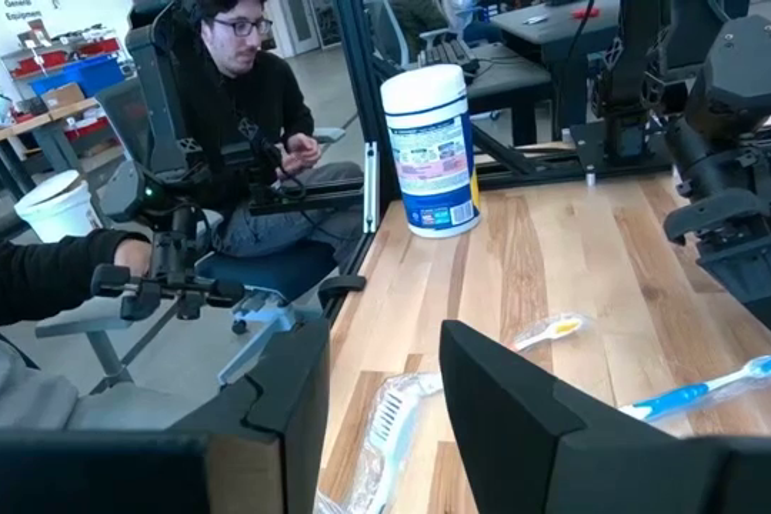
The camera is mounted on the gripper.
The blue toothbrush near x=767, y=364 sits 0.35 m from the camera.
Viewed through the wrist-mounted camera, the blue toothbrush near x=767, y=364 is displaced vertically from the gripper's boresight by 0.14 m down.
With respect to the gripper tips, the lateral displacement of the blue toothbrush near x=767, y=364 is 0.31 m right.
